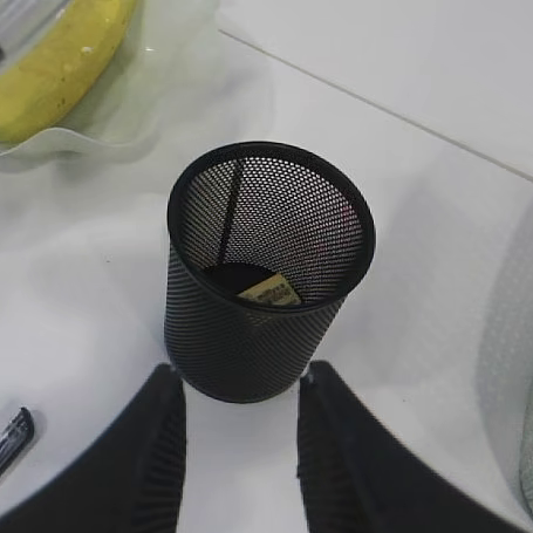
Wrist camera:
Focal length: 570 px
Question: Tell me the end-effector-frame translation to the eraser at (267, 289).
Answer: right 1.7 centimetres / down 6.9 centimetres / forward 17.3 centimetres

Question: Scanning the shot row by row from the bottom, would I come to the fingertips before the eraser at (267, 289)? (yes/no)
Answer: yes

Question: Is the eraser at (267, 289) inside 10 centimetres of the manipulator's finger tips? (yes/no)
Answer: no

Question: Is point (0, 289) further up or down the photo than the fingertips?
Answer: up

